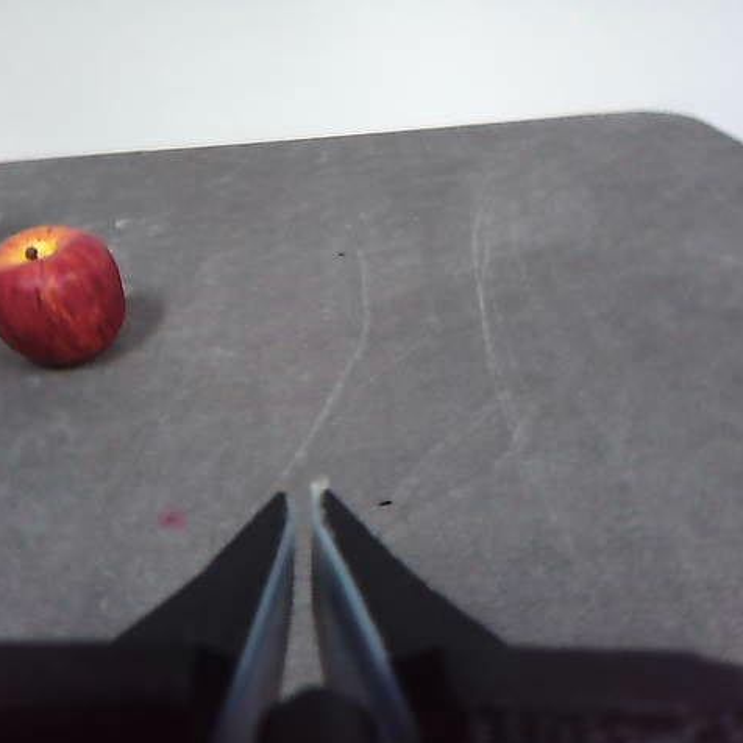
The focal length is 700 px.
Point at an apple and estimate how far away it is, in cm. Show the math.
Position in the image: (50, 280)
Opposite edges: (22, 231), (86, 359)
Apparent size = sqrt((86 - 22)^2 + (359 - 231)^2) = 143 px
Physical size ≈ 8.0 cm
Distance from the camera = focal length * physical size / apparent size = 700 * 8.0 / 143 = 39.2 cm
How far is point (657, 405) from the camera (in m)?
0.335
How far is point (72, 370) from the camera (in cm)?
39.3
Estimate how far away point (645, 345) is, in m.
0.376
